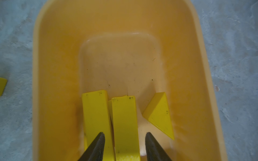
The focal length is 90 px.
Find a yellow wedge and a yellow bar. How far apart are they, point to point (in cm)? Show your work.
Yellow wedge: at (159, 117), depth ≈ 11.4 cm
Yellow bar: at (124, 118), depth ≈ 10.0 cm
Difference across the image ≈ 4.4 cm
Depth difference = 11.4 − 10.0 = 1.4 cm
Total distance = √(difference across the image² + depth difference²) = √(4.4² + 1.4²) = 4.6 cm
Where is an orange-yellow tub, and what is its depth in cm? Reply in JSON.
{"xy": [42, 69], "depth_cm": 8.6}
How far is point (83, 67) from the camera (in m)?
0.136
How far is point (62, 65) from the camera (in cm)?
11.1
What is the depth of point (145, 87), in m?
0.134
